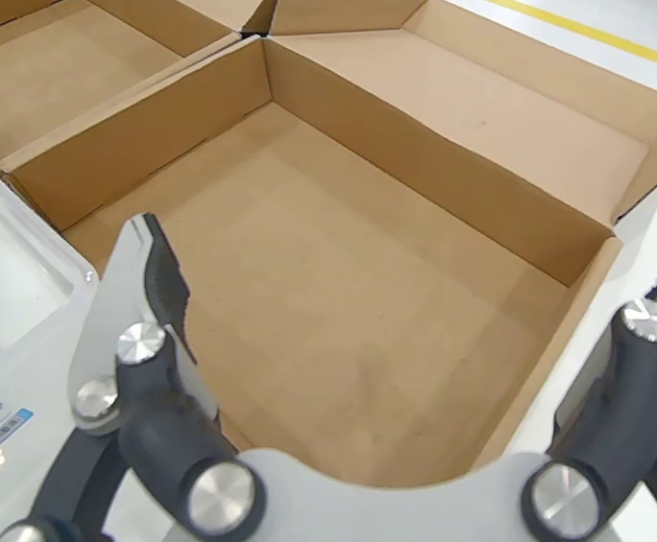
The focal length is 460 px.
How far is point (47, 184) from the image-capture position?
34.1 cm

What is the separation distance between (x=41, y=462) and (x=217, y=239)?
0.526 ft

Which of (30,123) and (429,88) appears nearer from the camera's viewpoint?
(429,88)

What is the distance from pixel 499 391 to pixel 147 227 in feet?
0.78

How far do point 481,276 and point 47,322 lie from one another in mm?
250

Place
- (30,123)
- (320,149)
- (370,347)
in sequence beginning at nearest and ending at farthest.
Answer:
(370,347) < (320,149) < (30,123)

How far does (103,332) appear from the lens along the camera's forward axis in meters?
0.10

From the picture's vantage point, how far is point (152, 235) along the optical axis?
0.375 feet

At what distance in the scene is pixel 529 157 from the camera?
30.9cm

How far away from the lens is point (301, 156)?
0.40 m

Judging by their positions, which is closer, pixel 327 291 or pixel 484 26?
pixel 327 291

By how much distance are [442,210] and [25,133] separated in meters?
0.37

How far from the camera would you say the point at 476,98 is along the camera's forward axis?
371 mm

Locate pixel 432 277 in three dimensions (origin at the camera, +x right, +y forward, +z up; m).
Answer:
(0.072, 0.328, -0.005)

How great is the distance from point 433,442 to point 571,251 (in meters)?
0.15

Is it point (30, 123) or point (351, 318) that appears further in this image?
point (30, 123)

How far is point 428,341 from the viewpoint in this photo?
0.30 metres

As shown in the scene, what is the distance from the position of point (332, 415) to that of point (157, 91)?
0.26 m

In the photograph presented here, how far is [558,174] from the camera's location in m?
0.30

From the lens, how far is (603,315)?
0.971ft

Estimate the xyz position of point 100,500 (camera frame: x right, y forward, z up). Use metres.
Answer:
(-0.039, 0.092, -0.039)

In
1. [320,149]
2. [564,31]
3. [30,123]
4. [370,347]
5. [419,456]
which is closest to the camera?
[419,456]

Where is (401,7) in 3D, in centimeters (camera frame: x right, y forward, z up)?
(7.6, 48.0, 30.2)
